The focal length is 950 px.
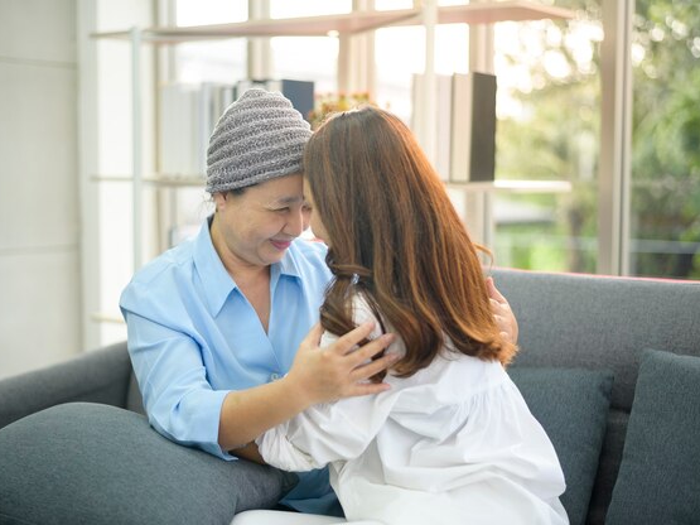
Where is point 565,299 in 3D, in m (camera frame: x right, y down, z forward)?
(0.46, 0.08, 2.03)

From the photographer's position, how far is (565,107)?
3.63 meters

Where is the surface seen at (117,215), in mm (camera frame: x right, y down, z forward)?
(-951, -194, 3899)

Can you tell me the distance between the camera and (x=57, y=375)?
2130mm

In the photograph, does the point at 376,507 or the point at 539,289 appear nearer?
the point at 376,507

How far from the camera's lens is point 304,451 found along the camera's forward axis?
1.45m

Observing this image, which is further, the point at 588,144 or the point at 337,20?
the point at 588,144

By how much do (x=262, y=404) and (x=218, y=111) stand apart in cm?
198

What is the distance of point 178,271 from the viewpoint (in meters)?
1.73

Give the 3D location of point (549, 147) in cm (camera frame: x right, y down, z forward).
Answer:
(81, -47, 388)

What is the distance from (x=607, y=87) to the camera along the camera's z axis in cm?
301

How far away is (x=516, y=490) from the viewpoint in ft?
4.56

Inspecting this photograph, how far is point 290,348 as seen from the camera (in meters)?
1.81

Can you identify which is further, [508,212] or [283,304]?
[508,212]

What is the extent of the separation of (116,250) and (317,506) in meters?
2.41

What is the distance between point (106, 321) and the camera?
11.9 ft

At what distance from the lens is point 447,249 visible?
1.43 meters

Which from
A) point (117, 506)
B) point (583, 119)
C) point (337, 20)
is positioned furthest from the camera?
point (583, 119)

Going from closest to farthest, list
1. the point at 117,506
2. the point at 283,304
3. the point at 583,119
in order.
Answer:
the point at 117,506 → the point at 283,304 → the point at 583,119

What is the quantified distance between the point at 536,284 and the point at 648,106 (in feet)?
4.42

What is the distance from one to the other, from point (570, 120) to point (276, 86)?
127 cm

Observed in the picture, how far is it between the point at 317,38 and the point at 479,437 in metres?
2.74

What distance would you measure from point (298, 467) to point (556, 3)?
7.92ft
